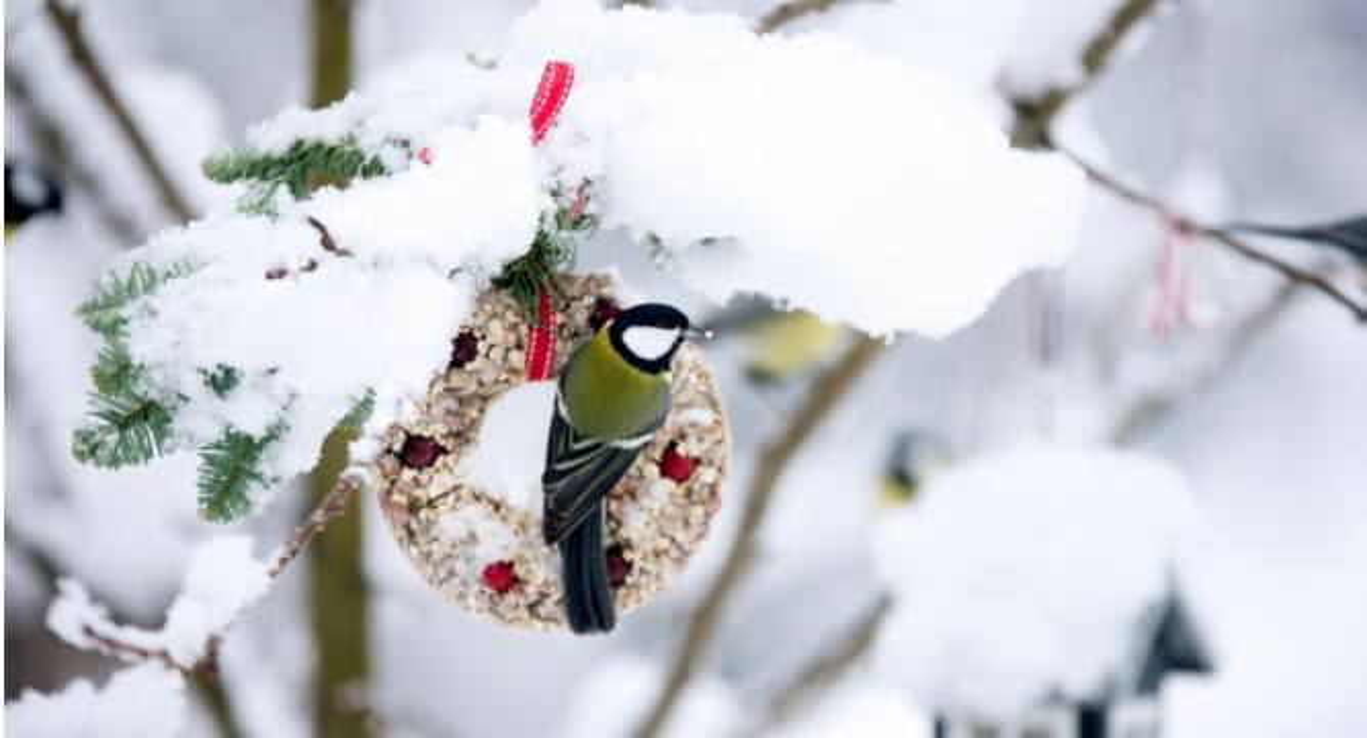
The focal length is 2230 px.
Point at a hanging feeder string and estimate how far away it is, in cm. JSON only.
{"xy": [537, 132], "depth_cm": 83.9}
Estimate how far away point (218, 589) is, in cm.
87.8
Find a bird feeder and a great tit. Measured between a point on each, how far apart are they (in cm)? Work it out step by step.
Bird feeder: pixel (509, 529), depth ~ 93.3 cm
Great tit: pixel (603, 443), depth ~ 87.6 cm
Offset in the image plane ~ 5.6 cm
Depth offset = 93.3 - 87.6 = 5.7 cm
Straight-line distance = sqrt(offset in the image plane**2 + depth offset**2) = sqrt(5.6**2 + 5.7**2) = 8.0 cm
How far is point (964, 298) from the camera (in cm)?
85.7
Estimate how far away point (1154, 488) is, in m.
1.223
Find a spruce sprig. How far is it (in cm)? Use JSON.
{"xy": [294, 169], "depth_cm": 86.0}
